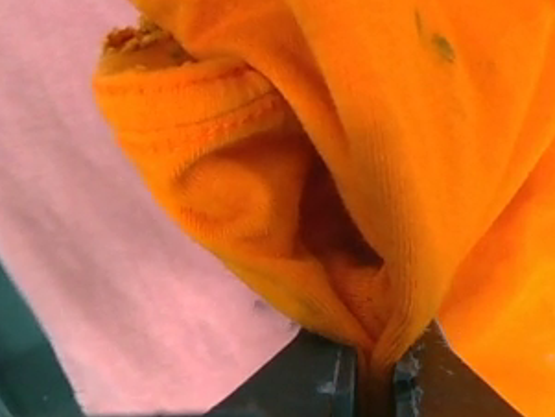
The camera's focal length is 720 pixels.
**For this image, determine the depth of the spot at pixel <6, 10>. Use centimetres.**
around 20.5 centimeters

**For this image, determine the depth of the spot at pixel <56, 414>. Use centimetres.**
around 29.2 centimeters

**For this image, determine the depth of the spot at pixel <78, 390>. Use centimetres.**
around 24.0 centimeters

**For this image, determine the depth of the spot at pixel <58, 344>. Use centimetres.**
around 23.3 centimeters

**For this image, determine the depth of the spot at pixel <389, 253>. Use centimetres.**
around 9.9 centimeters

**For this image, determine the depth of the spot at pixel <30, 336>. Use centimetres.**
around 28.3 centimeters

